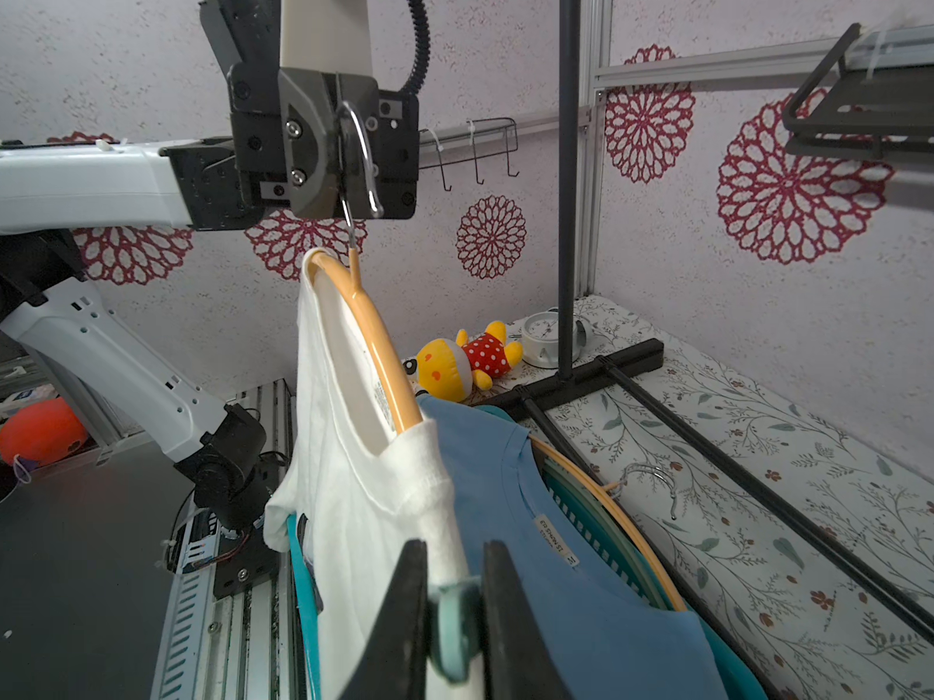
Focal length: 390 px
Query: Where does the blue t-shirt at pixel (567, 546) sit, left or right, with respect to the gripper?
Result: right
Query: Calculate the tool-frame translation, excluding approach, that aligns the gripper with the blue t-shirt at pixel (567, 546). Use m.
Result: 0.09 metres right and 0.20 metres down
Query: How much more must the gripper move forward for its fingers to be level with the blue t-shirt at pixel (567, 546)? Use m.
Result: about 0.16 metres
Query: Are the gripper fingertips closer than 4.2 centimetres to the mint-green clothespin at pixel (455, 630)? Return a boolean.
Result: true
